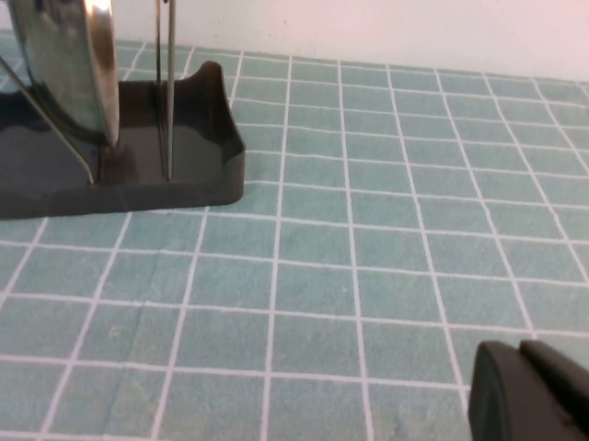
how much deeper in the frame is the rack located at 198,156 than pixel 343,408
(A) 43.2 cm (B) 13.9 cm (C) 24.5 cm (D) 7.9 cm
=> B
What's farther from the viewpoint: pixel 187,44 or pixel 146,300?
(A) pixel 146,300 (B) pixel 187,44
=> B
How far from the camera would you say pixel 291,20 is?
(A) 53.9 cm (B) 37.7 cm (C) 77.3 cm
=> A
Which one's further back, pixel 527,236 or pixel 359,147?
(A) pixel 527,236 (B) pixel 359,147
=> B
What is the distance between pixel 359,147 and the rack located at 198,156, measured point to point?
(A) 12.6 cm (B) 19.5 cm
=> A
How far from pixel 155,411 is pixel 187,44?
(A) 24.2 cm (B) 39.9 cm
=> B
